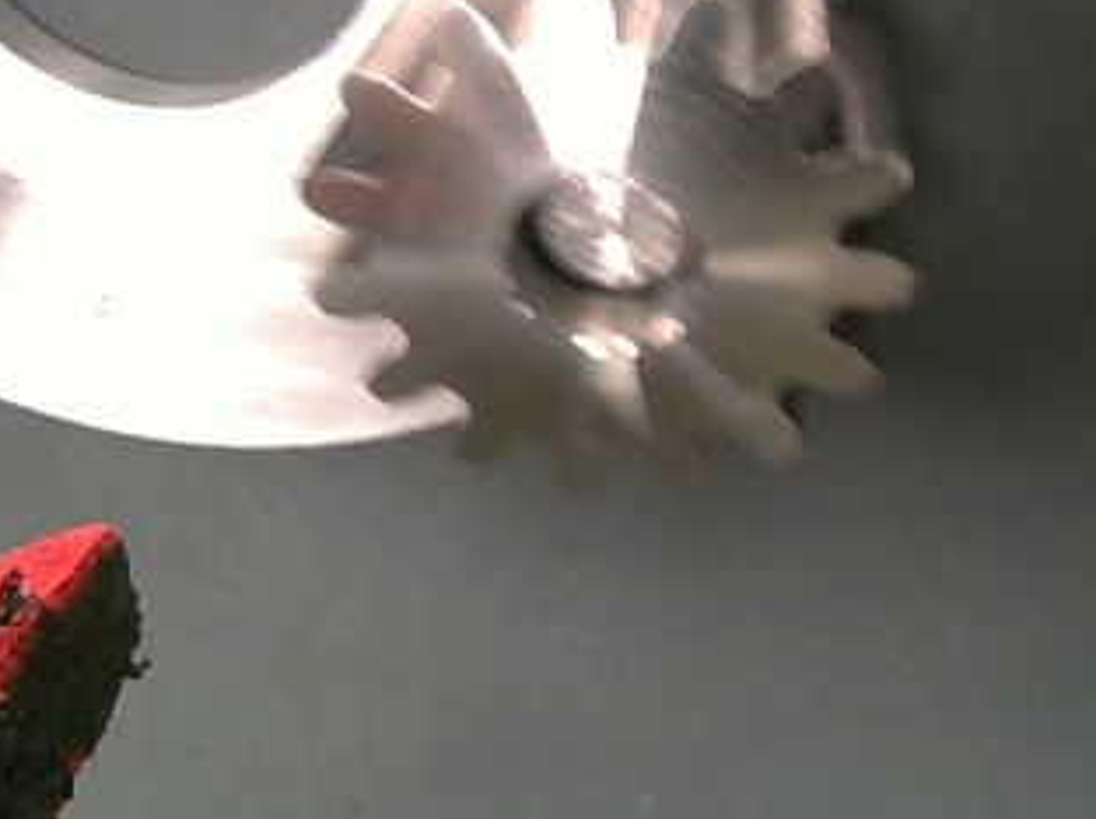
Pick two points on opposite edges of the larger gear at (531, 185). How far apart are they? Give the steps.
True size ~ 4.7 cm
Endpoints: (318, 208), (899, 147)
Apparent size = sqrt((899 - 318)**2 + (208 - 147)**2) = 584 px
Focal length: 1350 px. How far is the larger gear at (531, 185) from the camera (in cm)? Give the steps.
Distance from the camera = focal length * true size / apparent size = 1350 * 4.7 / 584 = 10.9 cm
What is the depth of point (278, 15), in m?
0.14
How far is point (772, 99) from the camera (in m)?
0.10
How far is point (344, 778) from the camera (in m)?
0.20
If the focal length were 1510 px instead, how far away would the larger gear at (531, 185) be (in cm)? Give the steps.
Distance from the camera = focal length * true size / apparent size = 1510 * 4.7 / 584 = 12.2 cm
